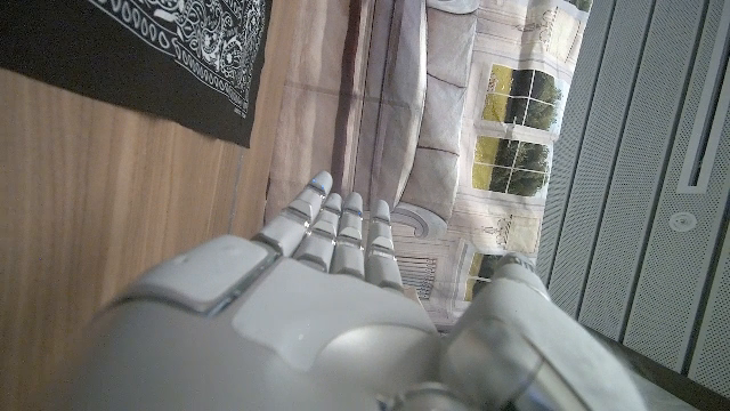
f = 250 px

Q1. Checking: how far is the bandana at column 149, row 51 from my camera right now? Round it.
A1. 19 cm.

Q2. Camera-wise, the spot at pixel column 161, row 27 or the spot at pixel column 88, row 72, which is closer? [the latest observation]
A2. The spot at pixel column 88, row 72.

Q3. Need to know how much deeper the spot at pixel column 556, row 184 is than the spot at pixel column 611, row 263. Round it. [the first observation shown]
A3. 28 cm.

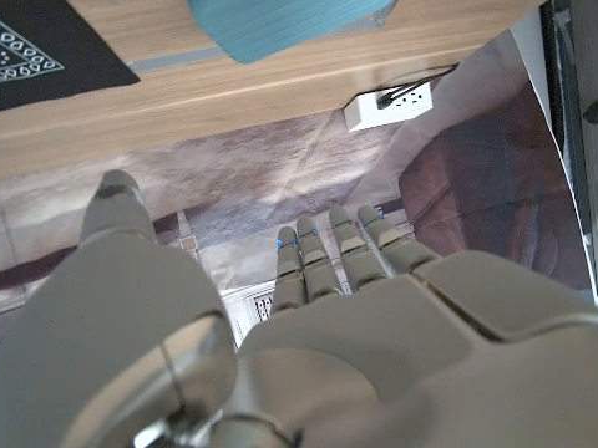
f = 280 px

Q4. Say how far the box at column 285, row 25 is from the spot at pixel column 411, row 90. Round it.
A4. 35 cm.

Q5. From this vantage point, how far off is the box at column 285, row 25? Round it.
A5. 17 cm.

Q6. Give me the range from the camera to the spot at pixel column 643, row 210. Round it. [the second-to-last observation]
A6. 115 cm.

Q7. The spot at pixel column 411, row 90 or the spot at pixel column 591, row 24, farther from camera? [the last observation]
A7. The spot at pixel column 591, row 24.

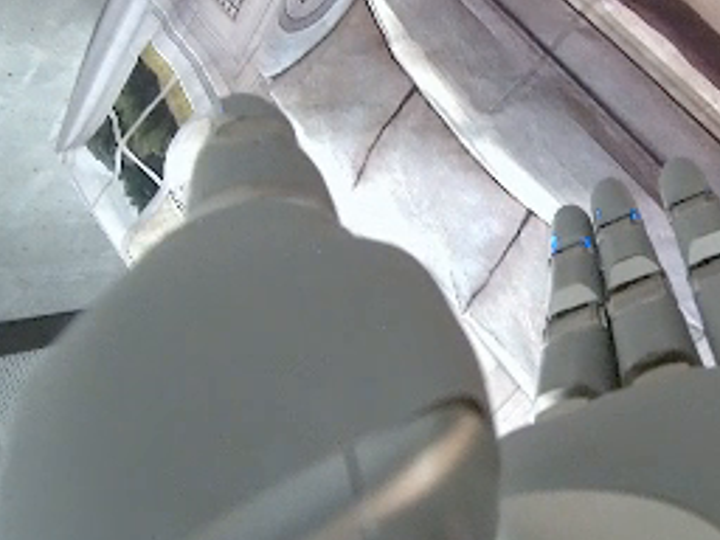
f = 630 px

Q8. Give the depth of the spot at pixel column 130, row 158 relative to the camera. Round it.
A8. 104 cm.

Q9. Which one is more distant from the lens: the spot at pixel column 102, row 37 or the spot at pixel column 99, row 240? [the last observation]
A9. The spot at pixel column 99, row 240.

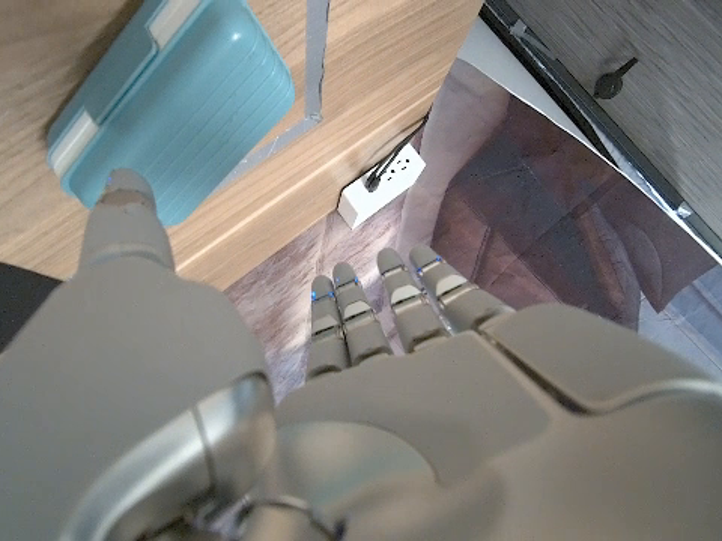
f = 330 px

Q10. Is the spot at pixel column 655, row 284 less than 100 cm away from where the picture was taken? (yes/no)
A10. Yes.

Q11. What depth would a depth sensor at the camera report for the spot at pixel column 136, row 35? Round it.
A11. 13 cm.

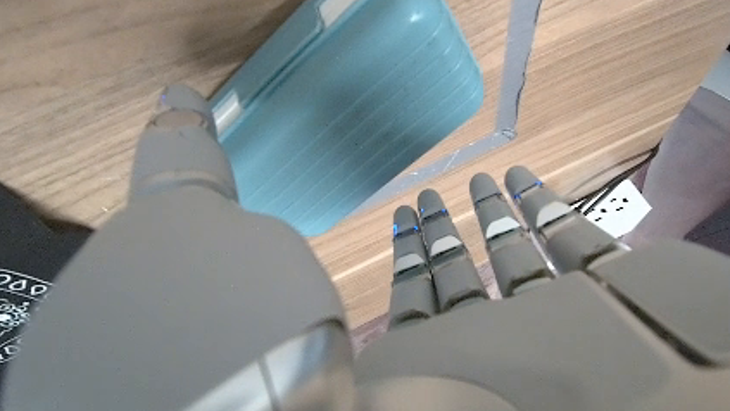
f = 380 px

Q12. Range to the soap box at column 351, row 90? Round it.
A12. 14 cm.

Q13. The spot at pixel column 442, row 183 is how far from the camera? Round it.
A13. 31 cm.

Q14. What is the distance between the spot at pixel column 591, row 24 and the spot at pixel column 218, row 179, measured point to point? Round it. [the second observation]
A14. 159 cm.

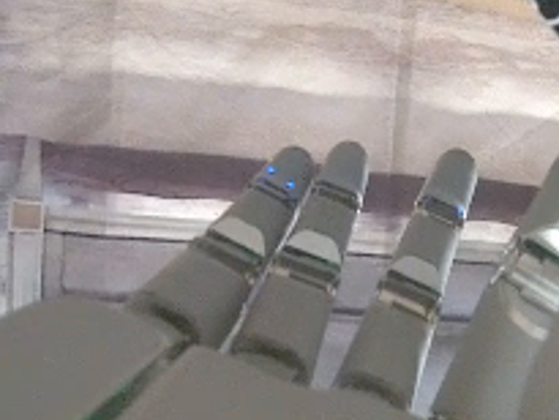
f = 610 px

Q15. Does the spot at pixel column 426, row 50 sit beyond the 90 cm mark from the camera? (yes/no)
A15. No.

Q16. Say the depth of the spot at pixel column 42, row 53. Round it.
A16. 55 cm.

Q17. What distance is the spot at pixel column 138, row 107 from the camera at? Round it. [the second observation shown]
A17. 34 cm.

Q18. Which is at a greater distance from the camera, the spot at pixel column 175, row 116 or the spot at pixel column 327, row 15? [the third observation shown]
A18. The spot at pixel column 175, row 116.

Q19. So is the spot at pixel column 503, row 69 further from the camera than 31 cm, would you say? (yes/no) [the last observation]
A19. Yes.

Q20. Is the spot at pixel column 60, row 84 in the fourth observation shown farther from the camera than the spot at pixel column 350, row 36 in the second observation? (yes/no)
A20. No.

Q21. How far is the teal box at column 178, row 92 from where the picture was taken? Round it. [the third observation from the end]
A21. 13 cm.

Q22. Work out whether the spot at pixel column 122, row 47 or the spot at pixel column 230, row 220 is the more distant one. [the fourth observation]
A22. The spot at pixel column 230, row 220.

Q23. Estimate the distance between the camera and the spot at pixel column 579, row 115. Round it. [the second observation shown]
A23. 131 cm.

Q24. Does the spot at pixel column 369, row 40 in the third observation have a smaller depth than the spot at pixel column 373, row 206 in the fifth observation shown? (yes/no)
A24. No.

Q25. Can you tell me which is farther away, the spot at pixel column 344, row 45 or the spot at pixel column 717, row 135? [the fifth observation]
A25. The spot at pixel column 717, row 135.

